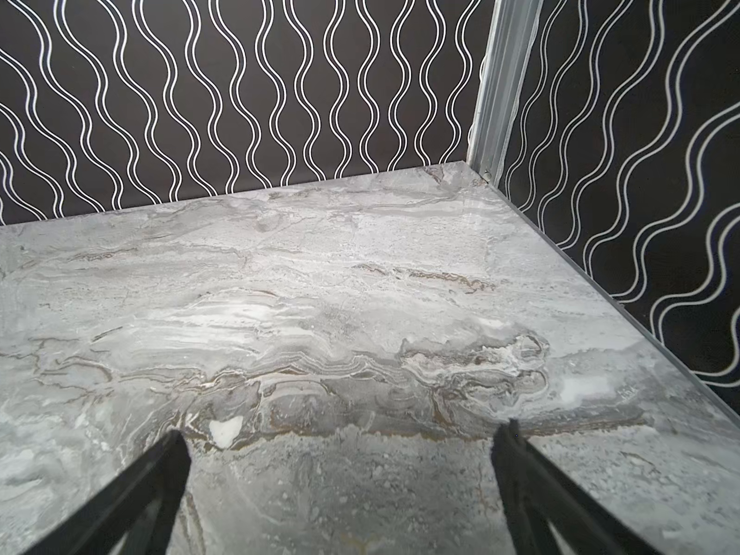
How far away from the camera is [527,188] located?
433mm

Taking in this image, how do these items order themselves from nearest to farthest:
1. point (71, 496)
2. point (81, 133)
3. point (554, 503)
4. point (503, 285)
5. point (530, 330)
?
point (554, 503) < point (71, 496) < point (530, 330) < point (503, 285) < point (81, 133)

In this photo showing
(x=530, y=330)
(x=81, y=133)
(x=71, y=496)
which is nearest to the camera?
(x=71, y=496)

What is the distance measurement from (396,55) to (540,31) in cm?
16.3

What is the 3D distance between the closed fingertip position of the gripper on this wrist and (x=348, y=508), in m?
0.09

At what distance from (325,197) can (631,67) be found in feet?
1.00

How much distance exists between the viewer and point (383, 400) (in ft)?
0.67

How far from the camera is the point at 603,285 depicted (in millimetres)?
344

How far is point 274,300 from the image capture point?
26.7 centimetres

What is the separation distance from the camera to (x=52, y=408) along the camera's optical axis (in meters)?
0.20

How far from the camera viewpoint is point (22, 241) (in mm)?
334

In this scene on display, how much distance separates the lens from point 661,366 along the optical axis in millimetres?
223

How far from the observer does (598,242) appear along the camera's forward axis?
33.8 centimetres

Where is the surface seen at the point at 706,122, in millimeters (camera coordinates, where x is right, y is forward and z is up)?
(227, 233, 99)

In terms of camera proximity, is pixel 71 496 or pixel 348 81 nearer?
pixel 71 496

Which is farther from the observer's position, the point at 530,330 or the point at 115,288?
the point at 115,288

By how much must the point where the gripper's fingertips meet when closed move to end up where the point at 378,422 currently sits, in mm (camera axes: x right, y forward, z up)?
(15, 99, -35)

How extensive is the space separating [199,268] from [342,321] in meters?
0.16

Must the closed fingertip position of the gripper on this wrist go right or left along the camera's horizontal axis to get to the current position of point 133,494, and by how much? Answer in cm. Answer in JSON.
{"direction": "left", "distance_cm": 4.3}

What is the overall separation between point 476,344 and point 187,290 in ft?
0.83

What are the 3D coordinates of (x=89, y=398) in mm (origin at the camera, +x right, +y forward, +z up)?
(-197, 201, -80)

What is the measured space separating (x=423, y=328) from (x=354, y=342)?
0.05 metres

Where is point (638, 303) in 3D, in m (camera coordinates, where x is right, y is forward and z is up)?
(0.242, 0.309, -0.021)

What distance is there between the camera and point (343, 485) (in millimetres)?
170

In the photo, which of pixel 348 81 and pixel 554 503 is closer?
pixel 554 503

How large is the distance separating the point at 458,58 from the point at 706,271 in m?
0.33

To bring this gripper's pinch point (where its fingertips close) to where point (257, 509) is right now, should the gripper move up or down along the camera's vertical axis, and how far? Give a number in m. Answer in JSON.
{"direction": "down", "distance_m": 0.066}
